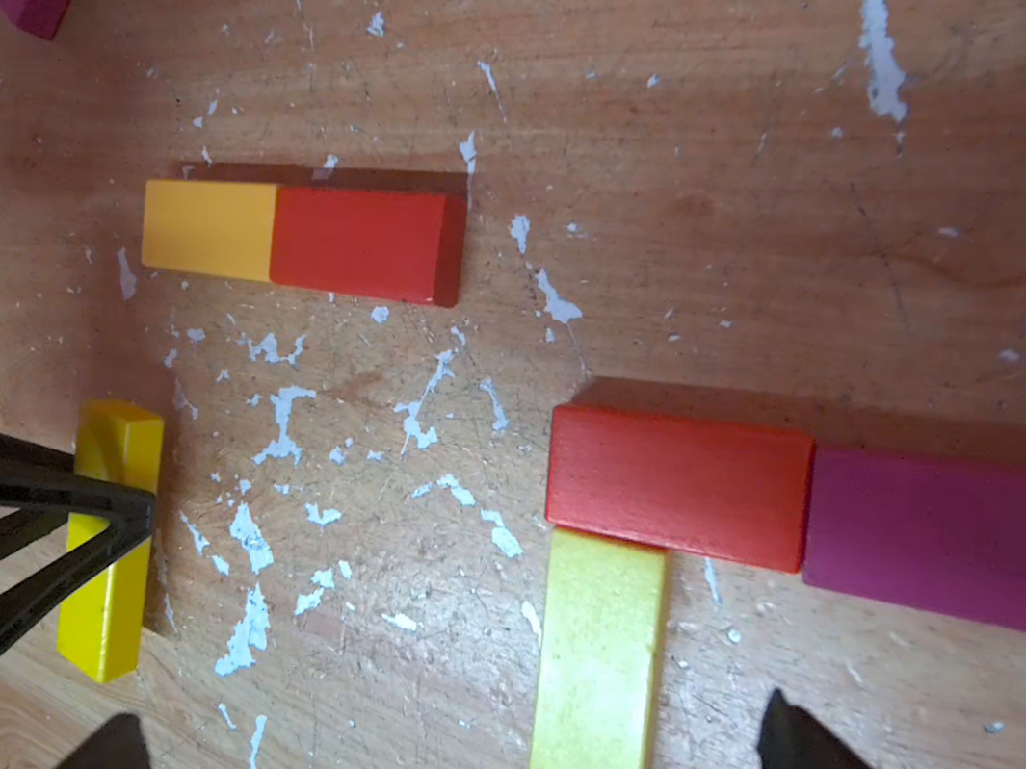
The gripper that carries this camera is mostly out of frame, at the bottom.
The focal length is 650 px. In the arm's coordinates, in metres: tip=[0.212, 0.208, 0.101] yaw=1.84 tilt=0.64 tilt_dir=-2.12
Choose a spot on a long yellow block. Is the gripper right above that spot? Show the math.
Long yellow block: at (597, 714)
Spot straight below the gripper: (598, 594)
Error right in the picture ≈ 0.000 m
Error up in the picture ≈ -0.029 m
Picture right, in the arm's axes = (cos(yaw), sin(yaw)) = (cos(1.84), sin(1.84)) = (-0.266, 0.964)
Picture up, in the arm's axes = (-sin(yaw), cos(yaw)) = (-0.964, -0.266)
Move = error right * picture right + error up * picture up = 0.000 * (-0.266, 0.964) + (-0.029) * (-0.964, -0.266) = (0.028, 0.008) m
Goal = tip + move = (0.212, 0.208) + (0.028, 0.008) = (0.240, 0.216) m
Distance to move = sqrt(0.028^2 + 0.008^2) = 0.029 m
Lined up (within 0.02 m)? 0.029 >= 0.02, so no
